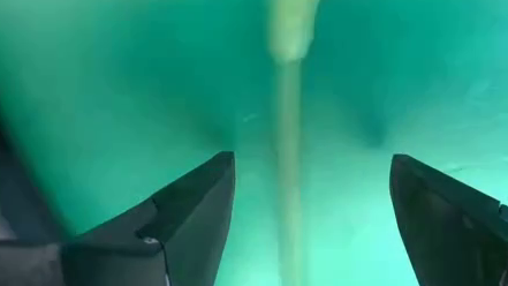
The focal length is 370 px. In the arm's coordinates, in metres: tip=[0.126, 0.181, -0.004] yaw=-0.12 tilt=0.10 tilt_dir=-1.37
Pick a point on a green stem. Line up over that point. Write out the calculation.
Green stem: at (287, 99)
Going straight down, the gripper lands at: (313, 154)
Offset right in the image: about -0.007 m
Offset up in the image: about 0.019 m
Image right, in the arm's axes = (cos(yaw), sin(yaw)) = (cos(-0.12), sin(-0.12)) = (0.993, -0.120)
Image up, in the arm's axes = (-sin(yaw), cos(yaw)) = (0.120, 0.993)
Move = offset right * image right + offset up * image up = -0.007 * (0.993, -0.120) + 0.019 * (0.120, 0.993) = (-0.005, 0.020) m
Goal = tip + move = (0.126, 0.181) + (-0.005, 0.020) = (0.121, 0.201) m
Distance to move = sqrt((-0.005)^2 + 0.020^2) = 0.021 m
Already lined up (within 0.02 m)? 0.021 >= 0.02, so no
